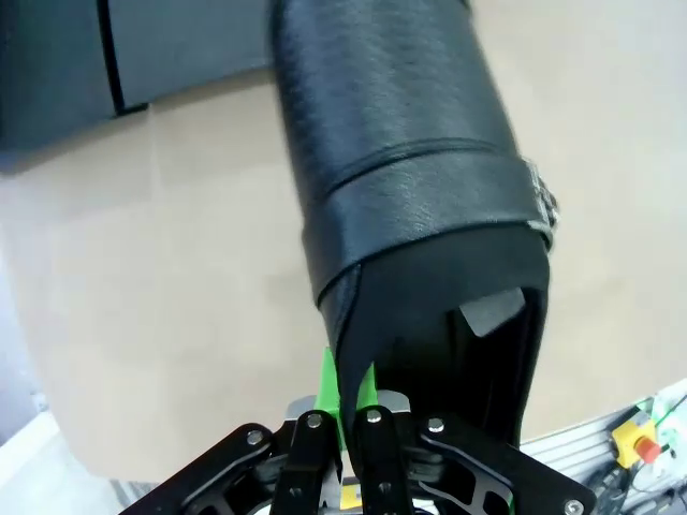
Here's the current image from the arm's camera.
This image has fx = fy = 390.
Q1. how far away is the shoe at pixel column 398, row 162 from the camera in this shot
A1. 9.2 centimetres

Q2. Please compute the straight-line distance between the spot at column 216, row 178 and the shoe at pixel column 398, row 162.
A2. 26.3 centimetres

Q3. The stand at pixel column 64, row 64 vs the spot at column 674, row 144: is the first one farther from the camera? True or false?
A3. False

